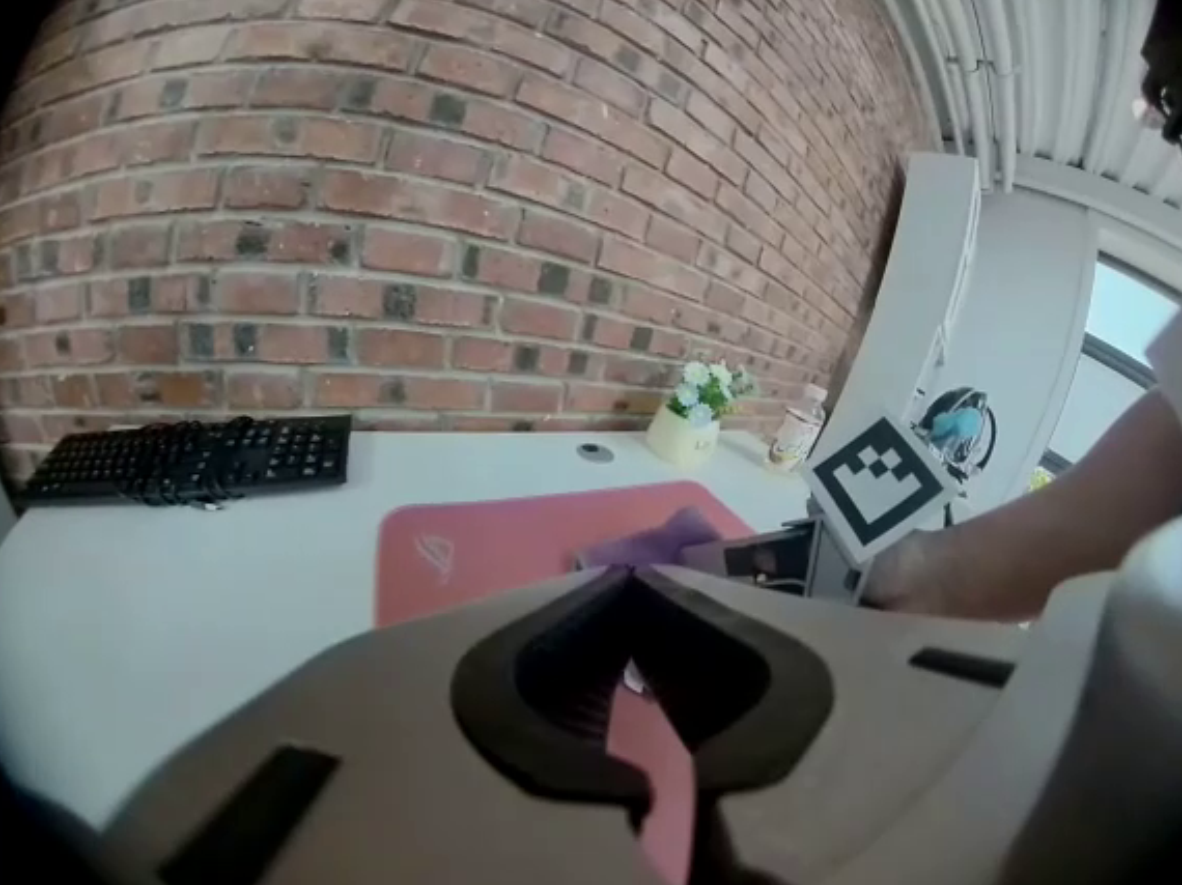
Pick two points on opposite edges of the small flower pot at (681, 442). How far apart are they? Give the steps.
True size ≈ 10.8 cm
Edges: (651, 429), (712, 449)
Size in the image = √((712 - 651)² + (449 - 429)²) = 64 px
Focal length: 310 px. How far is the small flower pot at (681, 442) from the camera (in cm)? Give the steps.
Distance = focal length × true size / size in the image = 310 × 10.8 / 64 = 52.3 cm
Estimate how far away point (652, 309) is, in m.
0.521
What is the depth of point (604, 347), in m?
0.503
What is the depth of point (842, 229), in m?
0.752
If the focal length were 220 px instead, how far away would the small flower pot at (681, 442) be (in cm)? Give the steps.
Distance = focal length × true size / size in the image = 220 × 10.8 / 64 = 37.1 cm
